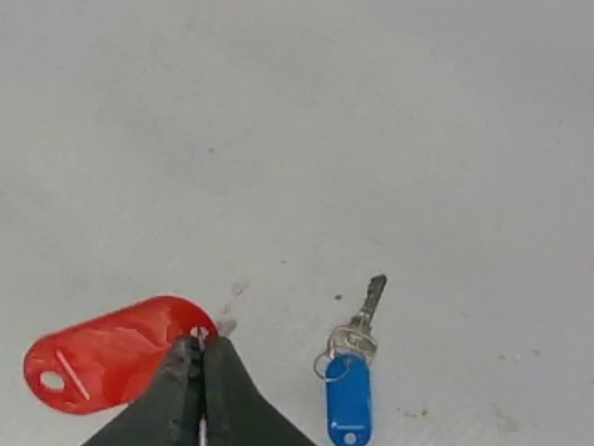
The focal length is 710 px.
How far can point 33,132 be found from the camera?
1.382ft

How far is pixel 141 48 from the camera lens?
42.9 centimetres

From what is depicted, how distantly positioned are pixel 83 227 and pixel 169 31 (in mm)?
129

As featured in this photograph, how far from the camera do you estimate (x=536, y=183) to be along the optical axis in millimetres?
389

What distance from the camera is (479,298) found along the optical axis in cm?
37.6

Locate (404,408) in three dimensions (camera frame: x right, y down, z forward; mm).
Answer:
(54, 94, 365)

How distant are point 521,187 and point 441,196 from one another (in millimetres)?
41

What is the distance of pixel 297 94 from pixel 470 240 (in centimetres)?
12.6

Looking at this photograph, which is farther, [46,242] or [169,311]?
[46,242]

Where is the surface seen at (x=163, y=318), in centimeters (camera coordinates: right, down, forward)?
(-2.9, 2.1, 15.1)

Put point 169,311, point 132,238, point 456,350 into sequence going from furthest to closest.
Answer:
point 132,238 > point 456,350 > point 169,311

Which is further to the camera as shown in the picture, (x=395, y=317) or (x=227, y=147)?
(x=227, y=147)

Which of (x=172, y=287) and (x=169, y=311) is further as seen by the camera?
(x=172, y=287)

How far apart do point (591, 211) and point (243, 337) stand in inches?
7.48

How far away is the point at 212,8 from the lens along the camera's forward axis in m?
0.43

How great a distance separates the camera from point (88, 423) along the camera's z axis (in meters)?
0.37

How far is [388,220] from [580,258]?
97 mm

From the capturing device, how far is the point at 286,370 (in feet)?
1.23

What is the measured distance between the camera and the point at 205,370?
4.66 inches

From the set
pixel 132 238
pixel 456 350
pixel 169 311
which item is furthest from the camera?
pixel 132 238

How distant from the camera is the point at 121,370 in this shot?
153mm

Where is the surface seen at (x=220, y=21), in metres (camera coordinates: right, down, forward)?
(-0.047, -0.120, 0.429)

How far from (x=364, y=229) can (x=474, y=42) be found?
0.397 ft
